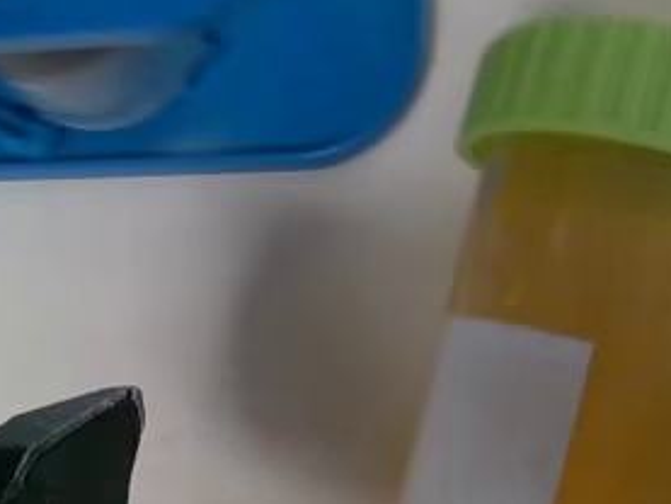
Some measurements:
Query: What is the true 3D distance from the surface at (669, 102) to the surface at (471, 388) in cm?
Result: 3.4
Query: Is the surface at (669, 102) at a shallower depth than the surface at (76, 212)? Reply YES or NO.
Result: YES.
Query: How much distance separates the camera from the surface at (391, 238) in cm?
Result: 12.7
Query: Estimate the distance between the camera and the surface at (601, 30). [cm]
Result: 9.5
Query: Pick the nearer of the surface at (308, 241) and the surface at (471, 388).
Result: surface at (471, 388)
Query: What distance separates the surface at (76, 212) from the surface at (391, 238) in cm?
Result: 4.8
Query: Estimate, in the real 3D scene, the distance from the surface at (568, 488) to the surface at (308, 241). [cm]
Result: 5.4
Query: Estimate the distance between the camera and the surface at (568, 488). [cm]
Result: 9.0
